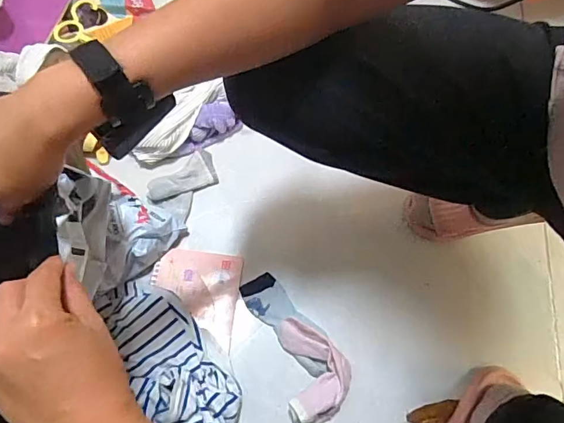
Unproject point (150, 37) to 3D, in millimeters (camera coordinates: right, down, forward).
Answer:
(-92, -122, 309)

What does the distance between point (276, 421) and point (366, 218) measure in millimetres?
335

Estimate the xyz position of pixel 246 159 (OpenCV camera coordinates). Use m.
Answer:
(-0.061, -0.090, 0.782)

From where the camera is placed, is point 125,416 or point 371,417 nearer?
point 125,416

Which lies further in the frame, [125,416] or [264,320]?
[264,320]

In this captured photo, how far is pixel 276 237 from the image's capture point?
732 millimetres

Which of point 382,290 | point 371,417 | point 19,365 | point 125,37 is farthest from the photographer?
point 382,290

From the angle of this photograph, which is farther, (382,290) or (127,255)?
(382,290)

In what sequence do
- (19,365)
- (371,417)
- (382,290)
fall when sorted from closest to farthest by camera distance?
(19,365), (371,417), (382,290)

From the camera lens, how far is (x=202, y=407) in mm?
574

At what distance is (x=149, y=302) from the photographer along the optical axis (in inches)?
25.41

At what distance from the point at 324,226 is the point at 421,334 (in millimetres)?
217

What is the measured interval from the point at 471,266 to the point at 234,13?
1.794 ft

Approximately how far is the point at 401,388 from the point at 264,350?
0.20 metres

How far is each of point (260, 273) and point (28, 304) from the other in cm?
44.1

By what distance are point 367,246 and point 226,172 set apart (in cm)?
26.4

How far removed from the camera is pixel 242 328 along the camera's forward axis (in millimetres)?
663

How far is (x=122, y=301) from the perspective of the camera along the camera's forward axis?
65.5 centimetres

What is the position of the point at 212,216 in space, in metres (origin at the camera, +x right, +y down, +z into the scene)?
(-0.113, 0.008, 0.729)

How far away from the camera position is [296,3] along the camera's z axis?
0.33 m

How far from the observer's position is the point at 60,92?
0.29 meters

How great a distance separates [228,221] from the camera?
0.73 meters

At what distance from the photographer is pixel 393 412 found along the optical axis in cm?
63.0
